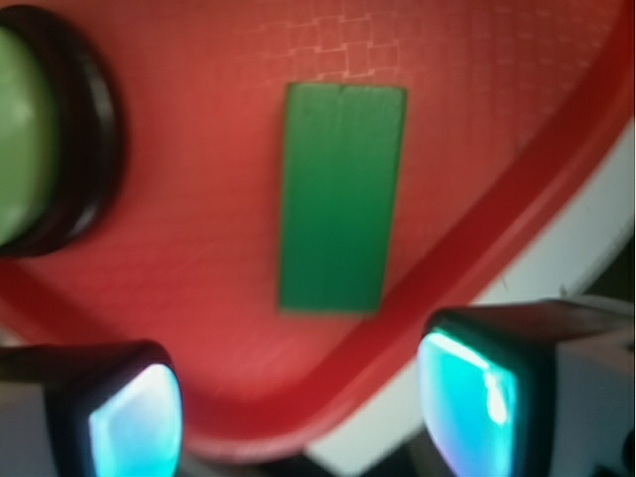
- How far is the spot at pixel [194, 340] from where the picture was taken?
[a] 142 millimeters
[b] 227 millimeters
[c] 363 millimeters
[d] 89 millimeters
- a
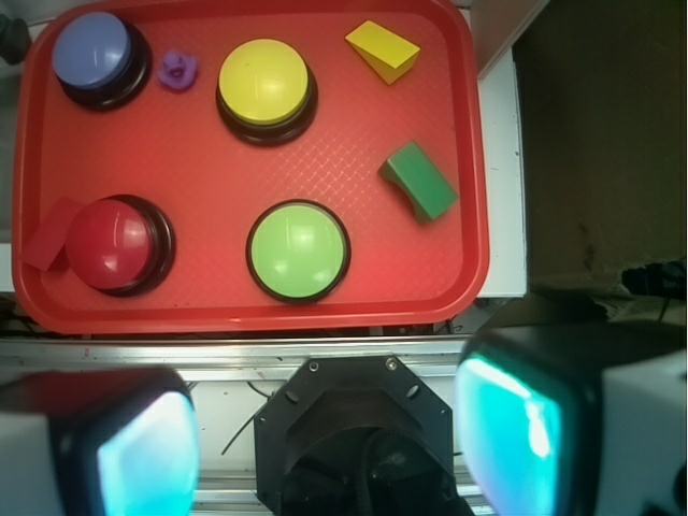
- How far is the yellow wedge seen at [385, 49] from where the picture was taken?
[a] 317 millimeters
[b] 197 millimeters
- a
